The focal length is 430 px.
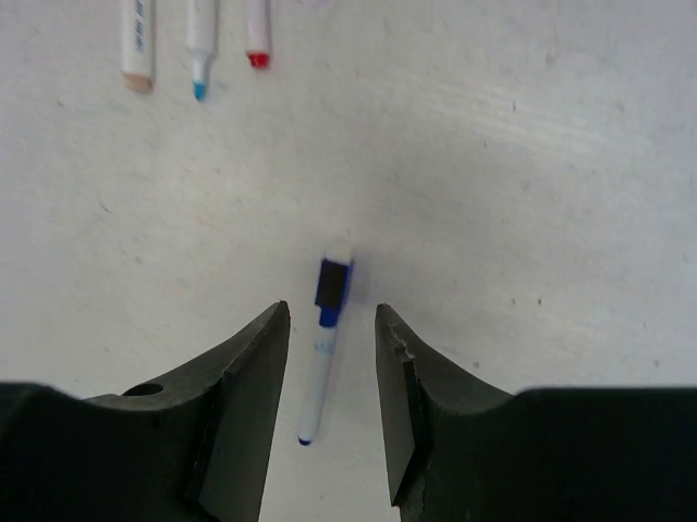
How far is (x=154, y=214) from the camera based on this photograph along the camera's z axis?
0.223m

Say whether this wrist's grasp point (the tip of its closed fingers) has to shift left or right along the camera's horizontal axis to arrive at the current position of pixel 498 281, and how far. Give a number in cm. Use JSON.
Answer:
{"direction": "right", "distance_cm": 7.1}

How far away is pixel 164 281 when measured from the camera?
0.760 feet

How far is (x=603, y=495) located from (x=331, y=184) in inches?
6.88

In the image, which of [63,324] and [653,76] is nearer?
[653,76]

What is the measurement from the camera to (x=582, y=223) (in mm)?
171

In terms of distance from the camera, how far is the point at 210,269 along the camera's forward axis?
0.222m

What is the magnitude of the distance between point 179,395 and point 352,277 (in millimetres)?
136

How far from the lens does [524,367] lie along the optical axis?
0.192 m

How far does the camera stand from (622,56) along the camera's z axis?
154mm

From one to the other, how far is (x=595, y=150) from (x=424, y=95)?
0.070 metres

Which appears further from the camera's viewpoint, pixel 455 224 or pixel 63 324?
pixel 63 324

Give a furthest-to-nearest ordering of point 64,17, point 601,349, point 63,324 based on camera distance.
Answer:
point 63,324 → point 64,17 → point 601,349

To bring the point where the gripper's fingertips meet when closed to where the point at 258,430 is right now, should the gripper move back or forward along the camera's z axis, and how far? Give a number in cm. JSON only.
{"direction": "back", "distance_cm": 4.4}

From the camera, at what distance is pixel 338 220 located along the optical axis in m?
0.198

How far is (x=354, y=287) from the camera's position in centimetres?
20.4

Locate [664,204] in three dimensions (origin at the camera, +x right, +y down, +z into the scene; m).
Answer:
(0.122, -0.024, 0.162)

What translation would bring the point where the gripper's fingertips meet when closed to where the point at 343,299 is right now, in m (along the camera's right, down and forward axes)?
(0.004, -0.002, 0.047)

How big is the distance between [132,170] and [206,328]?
0.301ft

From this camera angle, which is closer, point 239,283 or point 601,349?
point 601,349

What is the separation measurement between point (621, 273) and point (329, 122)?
0.138 m

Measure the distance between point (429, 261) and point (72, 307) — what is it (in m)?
0.214

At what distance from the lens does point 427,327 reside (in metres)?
0.199

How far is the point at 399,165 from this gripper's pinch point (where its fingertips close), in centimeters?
7.5

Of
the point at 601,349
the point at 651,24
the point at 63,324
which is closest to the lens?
the point at 651,24

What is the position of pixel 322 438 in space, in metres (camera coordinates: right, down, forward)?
(-0.014, 0.093, 0.231)

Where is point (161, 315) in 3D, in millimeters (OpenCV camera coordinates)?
(-105, 27, 239)
